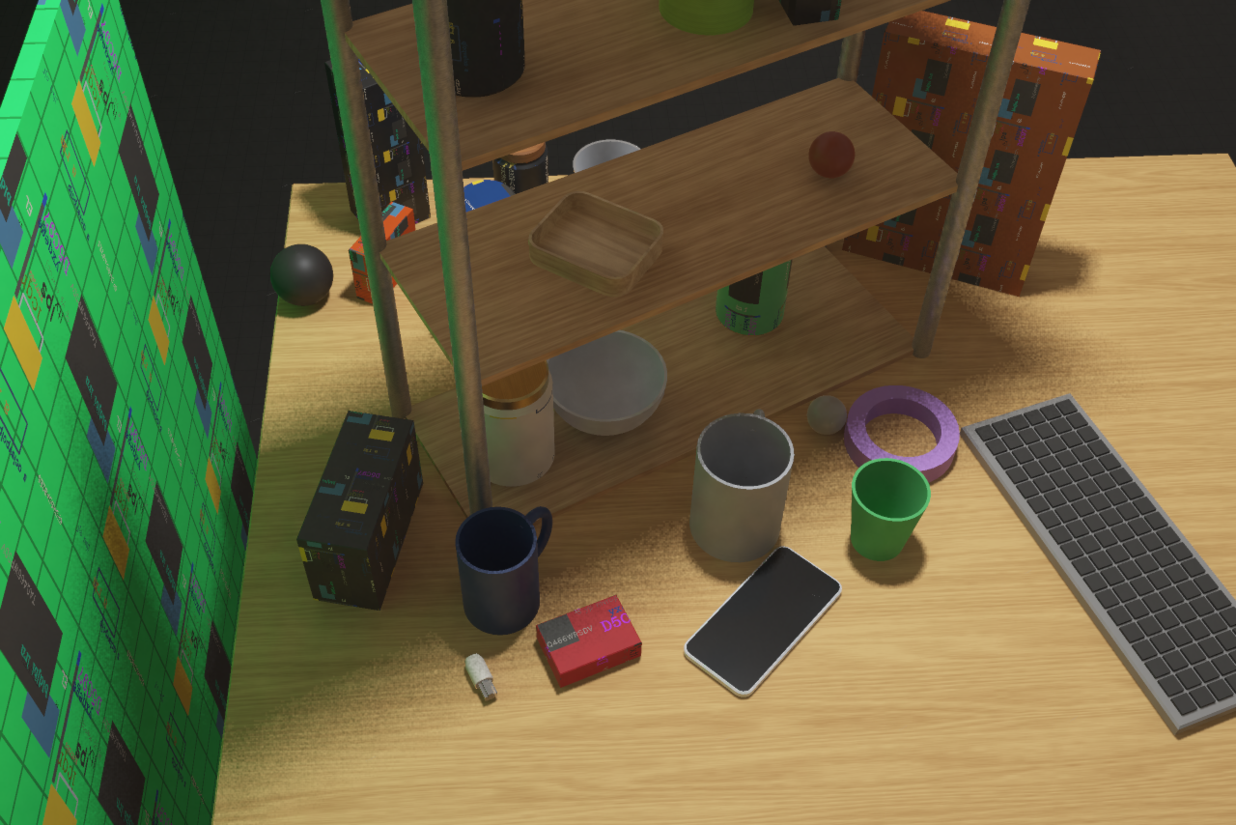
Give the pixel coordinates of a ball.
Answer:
(827,414)

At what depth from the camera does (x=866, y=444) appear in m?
1.343

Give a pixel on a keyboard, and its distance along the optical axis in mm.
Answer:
(1117,555), 1271 mm

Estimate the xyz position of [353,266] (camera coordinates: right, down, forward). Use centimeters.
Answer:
(-28.3, -15.7, 145.5)

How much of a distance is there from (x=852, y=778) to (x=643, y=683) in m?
0.195

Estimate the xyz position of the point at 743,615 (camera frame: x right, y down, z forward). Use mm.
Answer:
(113, 184, 1233)

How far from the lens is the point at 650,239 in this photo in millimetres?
1216

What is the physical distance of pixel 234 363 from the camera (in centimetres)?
244.6

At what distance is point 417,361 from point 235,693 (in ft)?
1.342

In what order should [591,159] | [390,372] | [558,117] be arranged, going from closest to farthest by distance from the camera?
[558,117]
[390,372]
[591,159]

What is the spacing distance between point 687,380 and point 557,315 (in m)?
0.290

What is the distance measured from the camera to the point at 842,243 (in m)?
1.565

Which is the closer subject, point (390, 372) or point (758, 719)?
point (758, 719)

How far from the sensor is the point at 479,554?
4.048 ft

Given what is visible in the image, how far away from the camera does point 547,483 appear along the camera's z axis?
1.326 metres

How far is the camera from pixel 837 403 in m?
1.359

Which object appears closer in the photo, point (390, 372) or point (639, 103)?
point (639, 103)

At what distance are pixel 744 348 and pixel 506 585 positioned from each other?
16.63 inches

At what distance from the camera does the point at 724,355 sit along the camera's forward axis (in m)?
1.438
